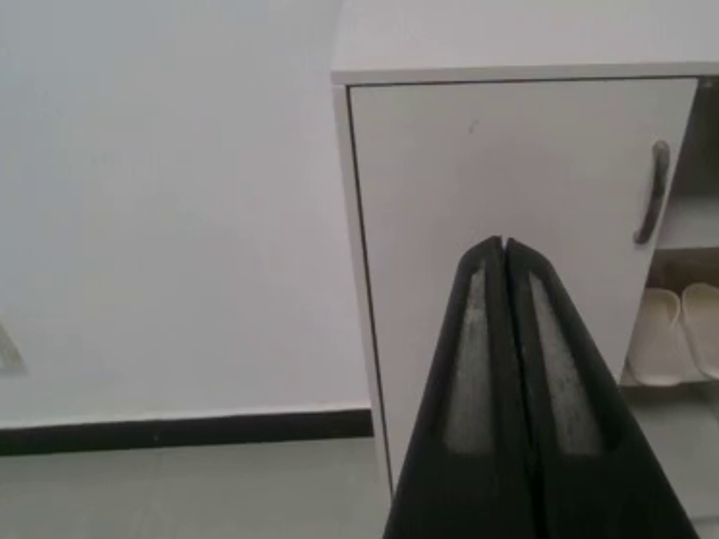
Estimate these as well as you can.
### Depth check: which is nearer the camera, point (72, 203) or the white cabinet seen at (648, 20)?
Pretty sure it's the white cabinet seen at (648, 20).

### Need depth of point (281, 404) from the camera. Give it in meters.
About 1.006 meters from the camera.

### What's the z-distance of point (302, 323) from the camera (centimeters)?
Looks like 89.6 centimeters.

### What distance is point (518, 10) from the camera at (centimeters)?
Point (518, 10) sits about 46.4 centimeters away.

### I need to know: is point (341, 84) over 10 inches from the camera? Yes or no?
yes

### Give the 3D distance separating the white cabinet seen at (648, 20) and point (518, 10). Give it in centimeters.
That's roughly 9.4 centimeters.

